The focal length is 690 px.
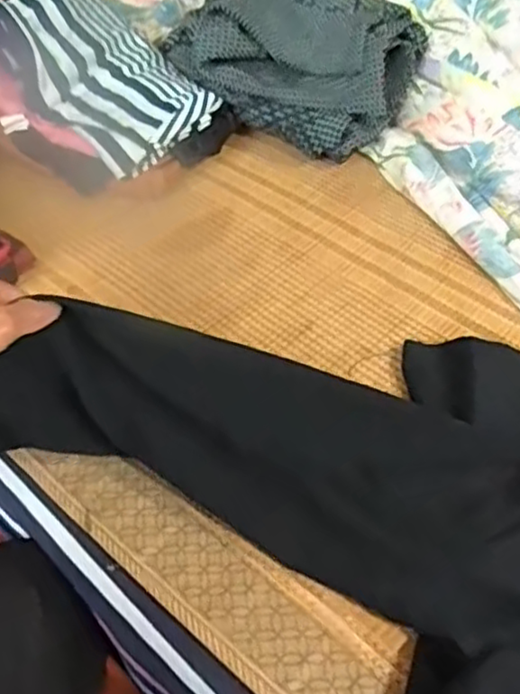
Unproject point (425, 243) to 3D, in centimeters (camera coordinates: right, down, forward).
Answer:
(16.2, -10.2, 67.8)

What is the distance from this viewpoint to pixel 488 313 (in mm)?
618

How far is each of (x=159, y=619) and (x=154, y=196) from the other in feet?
1.33

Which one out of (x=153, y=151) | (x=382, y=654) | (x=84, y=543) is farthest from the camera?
(x=153, y=151)

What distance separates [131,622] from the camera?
0.45 meters

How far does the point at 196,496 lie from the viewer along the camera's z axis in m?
0.49

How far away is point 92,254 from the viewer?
641 millimetres

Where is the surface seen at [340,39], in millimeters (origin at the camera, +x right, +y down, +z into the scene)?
(86, -330, 726)

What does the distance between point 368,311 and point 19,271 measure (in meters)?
0.31

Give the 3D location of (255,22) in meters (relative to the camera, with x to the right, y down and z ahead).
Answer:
(-0.005, -0.343, 0.711)

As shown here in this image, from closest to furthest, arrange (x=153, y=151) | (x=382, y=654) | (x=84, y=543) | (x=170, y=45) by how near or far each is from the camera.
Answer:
(x=382, y=654) → (x=84, y=543) → (x=153, y=151) → (x=170, y=45)

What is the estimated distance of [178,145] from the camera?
2.314 ft

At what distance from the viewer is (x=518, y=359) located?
0.57 meters

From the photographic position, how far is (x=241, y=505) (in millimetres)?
478

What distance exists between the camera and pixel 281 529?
0.47 m

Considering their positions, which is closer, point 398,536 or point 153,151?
point 398,536

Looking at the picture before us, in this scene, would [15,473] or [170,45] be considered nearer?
[15,473]

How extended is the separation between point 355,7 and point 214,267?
35.1 centimetres

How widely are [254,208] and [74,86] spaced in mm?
219

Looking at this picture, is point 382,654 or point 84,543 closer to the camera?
point 382,654

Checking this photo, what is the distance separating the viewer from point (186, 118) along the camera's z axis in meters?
0.69

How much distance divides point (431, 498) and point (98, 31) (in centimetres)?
57.6

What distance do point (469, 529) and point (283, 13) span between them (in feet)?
1.85
